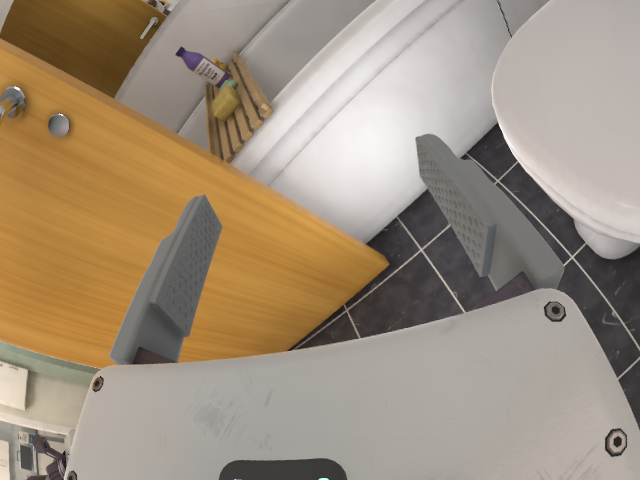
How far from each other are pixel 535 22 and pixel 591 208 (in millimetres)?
285

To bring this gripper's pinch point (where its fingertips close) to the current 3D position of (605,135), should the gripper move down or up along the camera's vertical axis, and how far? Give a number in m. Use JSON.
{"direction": "up", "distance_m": 0.074}

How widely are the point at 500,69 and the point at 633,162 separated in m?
0.20

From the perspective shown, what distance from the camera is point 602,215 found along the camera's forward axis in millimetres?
189

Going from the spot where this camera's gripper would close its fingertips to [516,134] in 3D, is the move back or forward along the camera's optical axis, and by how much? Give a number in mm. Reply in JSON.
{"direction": "forward", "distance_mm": 120}

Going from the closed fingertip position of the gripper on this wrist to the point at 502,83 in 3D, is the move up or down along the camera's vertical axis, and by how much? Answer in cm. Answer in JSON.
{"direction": "up", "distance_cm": 16.2}

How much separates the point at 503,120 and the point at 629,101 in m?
0.16

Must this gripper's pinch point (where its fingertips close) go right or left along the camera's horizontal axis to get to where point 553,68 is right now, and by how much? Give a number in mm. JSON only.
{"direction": "right", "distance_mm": 276}

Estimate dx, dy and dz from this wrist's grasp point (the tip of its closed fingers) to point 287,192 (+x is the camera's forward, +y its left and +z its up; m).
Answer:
(0.579, 0.074, 0.087)

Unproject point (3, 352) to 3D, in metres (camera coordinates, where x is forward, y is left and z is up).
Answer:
(1.681, 3.143, -1.117)

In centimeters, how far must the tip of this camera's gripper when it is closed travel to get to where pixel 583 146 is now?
27.2

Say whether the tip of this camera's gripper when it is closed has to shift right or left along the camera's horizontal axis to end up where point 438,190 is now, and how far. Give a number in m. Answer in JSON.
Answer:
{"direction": "right", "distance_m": 0.052}

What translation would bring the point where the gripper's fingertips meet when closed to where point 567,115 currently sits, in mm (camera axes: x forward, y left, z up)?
(78, -259, 101)

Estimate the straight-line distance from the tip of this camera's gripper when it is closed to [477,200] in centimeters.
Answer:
8.0

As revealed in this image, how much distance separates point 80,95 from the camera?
308mm

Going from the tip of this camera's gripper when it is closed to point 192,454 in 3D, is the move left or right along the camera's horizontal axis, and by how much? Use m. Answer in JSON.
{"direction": "left", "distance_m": 0.016}

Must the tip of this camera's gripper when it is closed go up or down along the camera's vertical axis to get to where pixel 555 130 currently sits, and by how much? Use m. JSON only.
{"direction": "up", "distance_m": 0.084}

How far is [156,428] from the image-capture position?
4.2 cm

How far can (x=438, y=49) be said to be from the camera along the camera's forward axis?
0.56m

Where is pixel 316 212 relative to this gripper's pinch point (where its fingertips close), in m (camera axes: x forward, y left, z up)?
(0.659, 0.005, 0.046)
